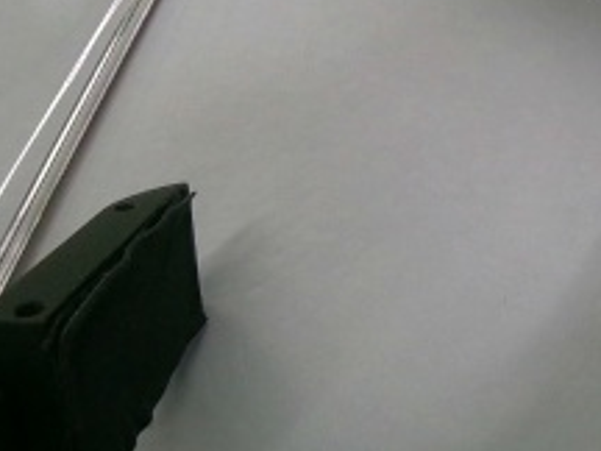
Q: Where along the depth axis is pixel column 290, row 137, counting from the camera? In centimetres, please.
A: It's 11.8 cm away.
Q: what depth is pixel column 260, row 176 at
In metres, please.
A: Maybe 0.116 m.
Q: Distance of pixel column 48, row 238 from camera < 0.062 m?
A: Nope
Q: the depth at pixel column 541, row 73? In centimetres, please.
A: Maybe 11.6 cm.
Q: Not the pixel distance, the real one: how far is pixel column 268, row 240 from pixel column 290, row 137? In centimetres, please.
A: They're about 2.2 cm apart.
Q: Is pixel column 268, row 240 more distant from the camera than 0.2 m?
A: Nope
